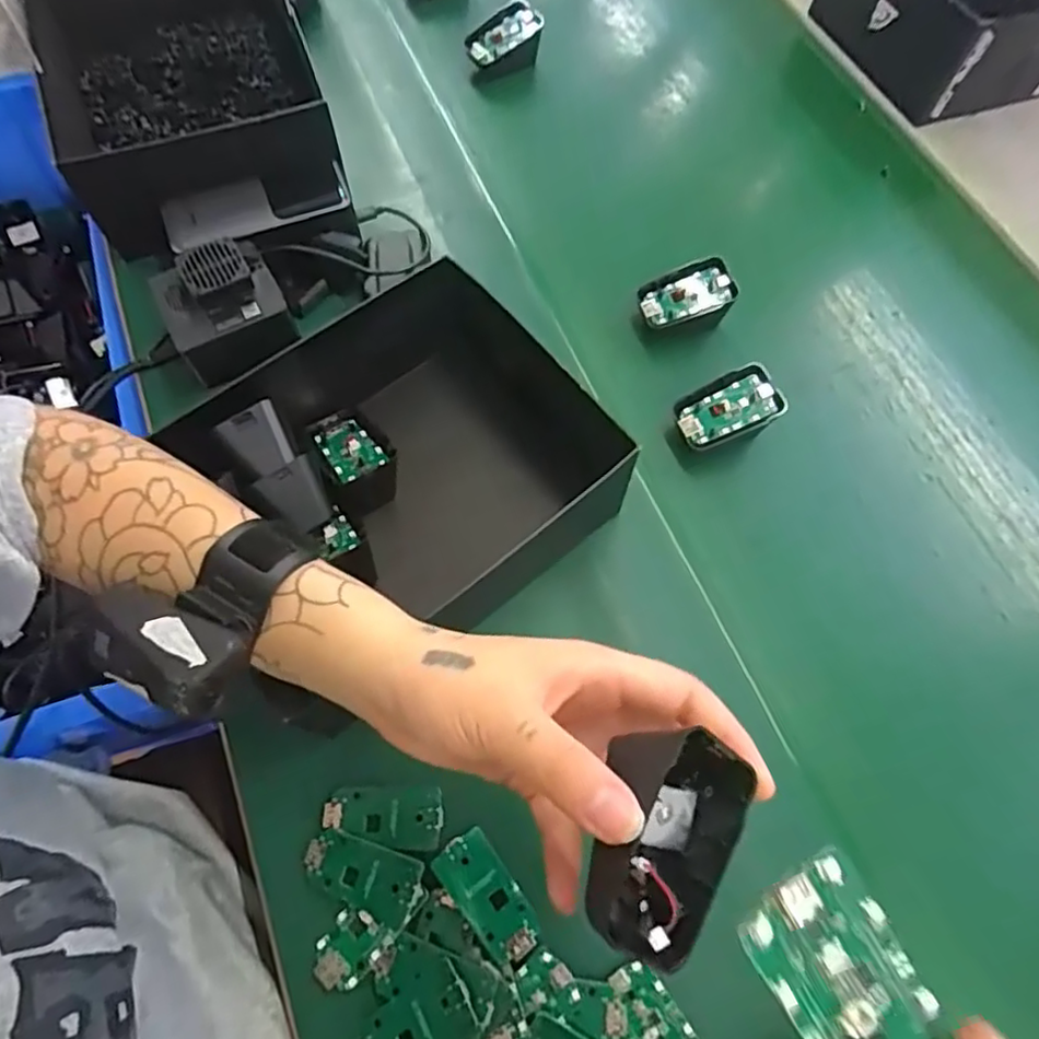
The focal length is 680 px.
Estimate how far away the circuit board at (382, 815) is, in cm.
37.2
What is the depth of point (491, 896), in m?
0.35
